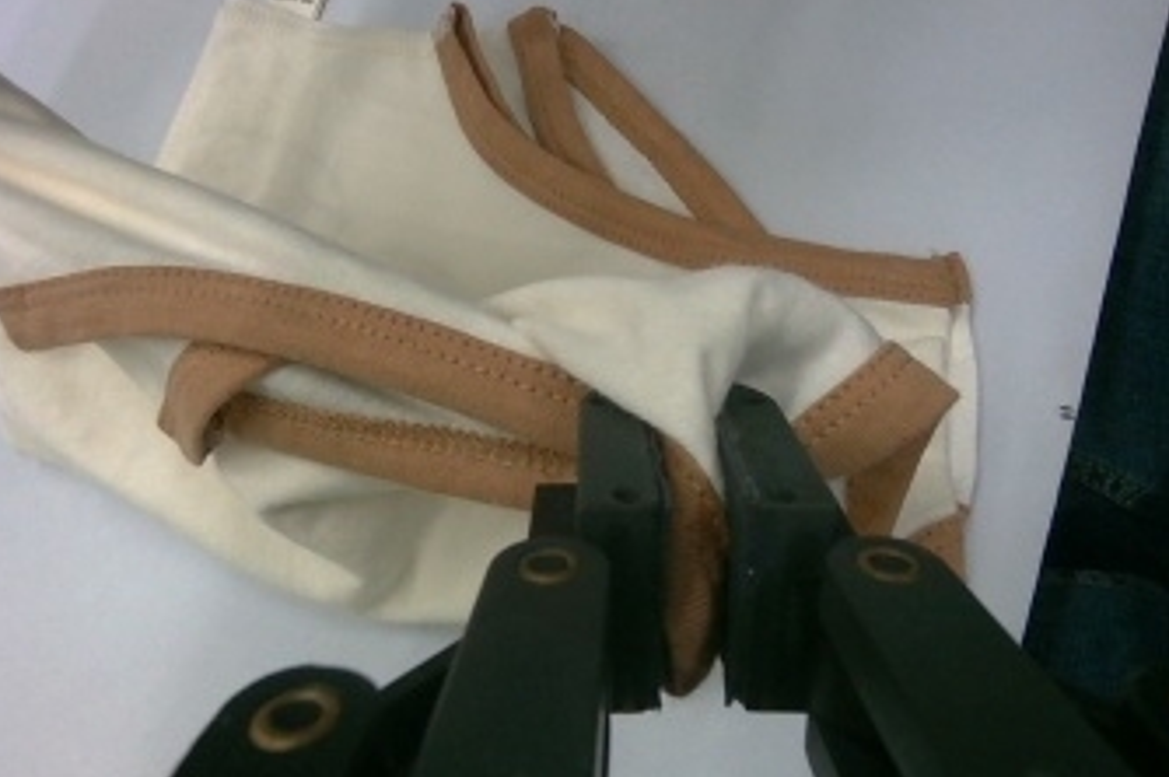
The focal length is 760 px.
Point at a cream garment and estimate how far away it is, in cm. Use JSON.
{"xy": [131, 264], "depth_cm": 12.8}
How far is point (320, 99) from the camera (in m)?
0.22
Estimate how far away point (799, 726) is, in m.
0.15
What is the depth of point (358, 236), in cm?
20.6
